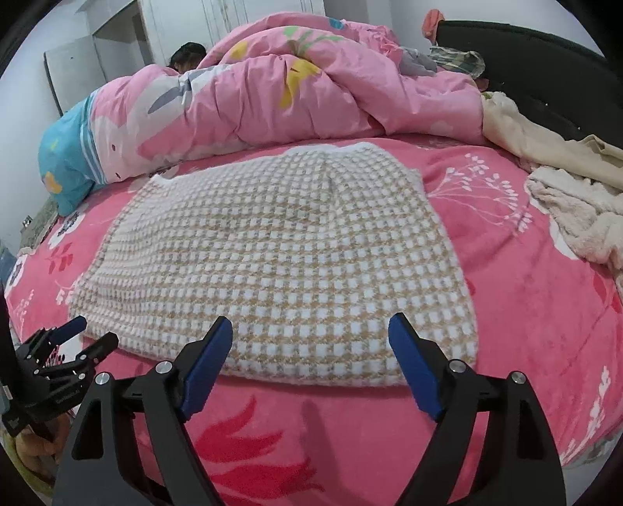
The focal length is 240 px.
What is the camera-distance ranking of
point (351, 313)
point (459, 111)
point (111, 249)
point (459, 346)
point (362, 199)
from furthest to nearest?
point (459, 111)
point (111, 249)
point (362, 199)
point (351, 313)
point (459, 346)

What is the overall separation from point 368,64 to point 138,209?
18.07 inches

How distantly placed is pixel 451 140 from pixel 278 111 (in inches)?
13.35

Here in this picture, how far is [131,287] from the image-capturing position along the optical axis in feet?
0.677

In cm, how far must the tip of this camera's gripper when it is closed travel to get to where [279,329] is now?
4.4

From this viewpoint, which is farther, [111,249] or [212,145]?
[212,145]

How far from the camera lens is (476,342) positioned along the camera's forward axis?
0.123m

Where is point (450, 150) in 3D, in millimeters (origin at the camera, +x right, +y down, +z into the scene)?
(246, -186, 335)

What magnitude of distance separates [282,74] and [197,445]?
521 millimetres

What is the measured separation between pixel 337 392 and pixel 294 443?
51 millimetres

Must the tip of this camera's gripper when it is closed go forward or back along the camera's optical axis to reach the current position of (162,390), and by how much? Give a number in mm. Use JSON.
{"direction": "back", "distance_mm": 71}

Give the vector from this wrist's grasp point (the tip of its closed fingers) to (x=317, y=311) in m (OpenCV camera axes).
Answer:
(0.005, 0.002, 0.037)

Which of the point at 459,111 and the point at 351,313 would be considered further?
the point at 459,111

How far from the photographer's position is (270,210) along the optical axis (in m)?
0.228

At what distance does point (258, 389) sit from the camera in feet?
0.535

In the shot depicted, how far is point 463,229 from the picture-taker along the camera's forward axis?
0.232m

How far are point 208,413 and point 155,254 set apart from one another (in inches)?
6.49

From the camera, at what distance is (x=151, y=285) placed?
0.643ft

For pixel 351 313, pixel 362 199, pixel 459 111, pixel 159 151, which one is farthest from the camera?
pixel 159 151

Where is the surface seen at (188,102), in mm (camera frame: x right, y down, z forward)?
(-232, -301, 351)

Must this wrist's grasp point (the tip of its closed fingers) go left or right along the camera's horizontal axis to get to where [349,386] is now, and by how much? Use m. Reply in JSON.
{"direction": "right", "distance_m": 0.028}

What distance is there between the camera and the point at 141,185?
1.576ft

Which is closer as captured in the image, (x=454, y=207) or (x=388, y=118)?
(x=454, y=207)

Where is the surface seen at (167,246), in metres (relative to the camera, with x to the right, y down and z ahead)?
(-0.142, -0.012, 0.213)

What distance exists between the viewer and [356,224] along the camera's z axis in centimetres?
20.4

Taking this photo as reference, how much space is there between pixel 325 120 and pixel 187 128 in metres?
0.268

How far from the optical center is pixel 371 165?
0.255m
